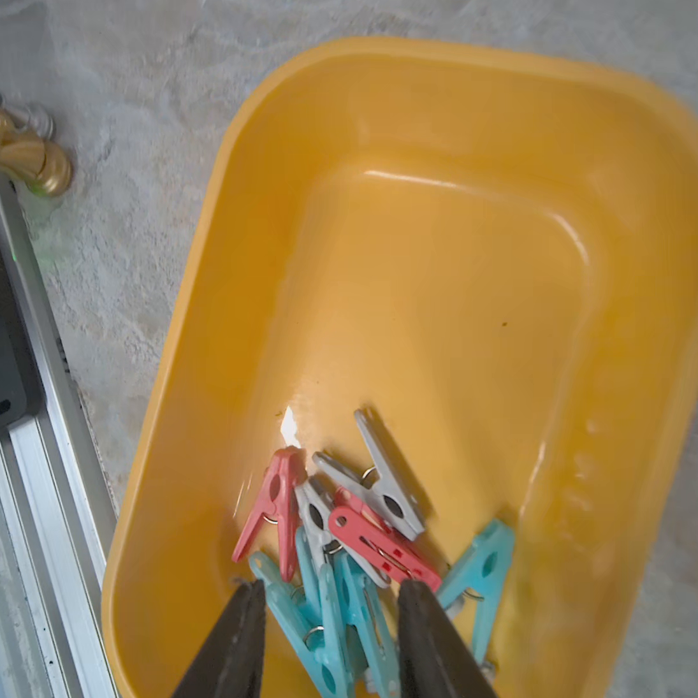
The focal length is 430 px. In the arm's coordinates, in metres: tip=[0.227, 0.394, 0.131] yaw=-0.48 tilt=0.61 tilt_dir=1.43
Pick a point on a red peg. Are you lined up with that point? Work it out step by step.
Red peg: at (384, 548)
Going straight down, the gripper lands at: (382, 503)
Offset right in the image ≈ 0.002 m
Offset up in the image ≈ -0.016 m
Image right, in the arm's axes = (cos(yaw), sin(yaw)) = (cos(-0.48), sin(-0.48)) = (0.887, -0.462)
Image up, in the arm's axes = (-sin(yaw), cos(yaw)) = (0.462, 0.887)
Move = offset right × image right + offset up × image up = 0.002 × (0.887, -0.462) + (-0.016) × (0.462, 0.887) = (-0.006, -0.015) m
Target = tip + move = (0.227, 0.394) + (-0.006, -0.015) = (0.221, 0.379) m
Length of the move = √((-0.006)² + (-0.015)²) = 0.016 m
Lined up (within 0.02 m)? 0.016 < 0.02, so yes
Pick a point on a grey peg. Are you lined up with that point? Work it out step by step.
Grey peg: at (384, 480)
Going straight down, the gripper lands at: (382, 503)
Offset right in the image ≈ 0.001 m
Offset up in the image ≈ 0.009 m
Image right, in the arm's axes = (cos(yaw), sin(yaw)) = (cos(-0.48), sin(-0.48)) = (0.887, -0.462)
Image up, in the arm's axes = (-sin(yaw), cos(yaw)) = (0.462, 0.887)
Move = offset right × image right + offset up × image up = 0.001 × (0.887, -0.462) + 0.009 × (0.462, 0.887) = (0.005, 0.008) m
Target = tip + move = (0.227, 0.394) + (0.005, 0.008) = (0.232, 0.402) m
Length of the move = √(0.005² + 0.008²) = 0.009 m
Lined up (within 0.02 m)? 0.009 < 0.02, so yes
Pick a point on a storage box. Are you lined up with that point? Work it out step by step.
Storage box: at (677, 268)
Going straight down, the gripper lands at: (382, 503)
Offset right in the image ≈ 0.097 m
Offset up in the image ≈ 0.081 m
Image right, in the arm's axes = (cos(yaw), sin(yaw)) = (cos(-0.48), sin(-0.48)) = (0.887, -0.462)
Image up, in the arm's axes = (-sin(yaw), cos(yaw)) = (0.462, 0.887)
Move = offset right × image right + offset up × image up = 0.097 × (0.887, -0.462) + 0.081 × (0.462, 0.887) = (0.123, 0.027) m
Target = tip + move = (0.227, 0.394) + (0.123, 0.027) = (0.350, 0.421) m
Length of the move = √(0.123² + 0.027²) = 0.126 m
Lined up (within 0.02 m)? 0.126 ≥ 0.02, so no
